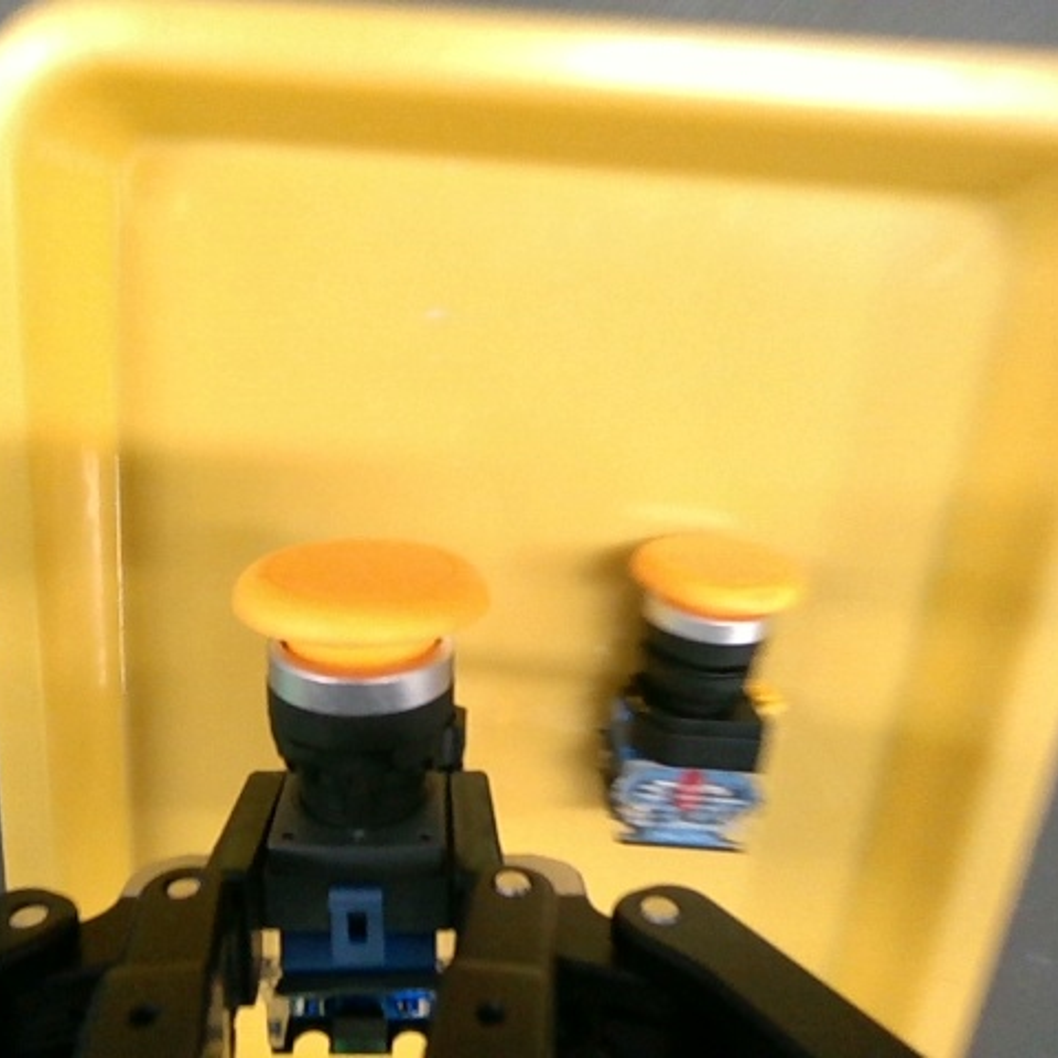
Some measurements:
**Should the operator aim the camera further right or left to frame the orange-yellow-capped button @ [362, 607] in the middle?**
Left

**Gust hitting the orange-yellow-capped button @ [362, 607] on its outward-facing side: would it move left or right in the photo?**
Right

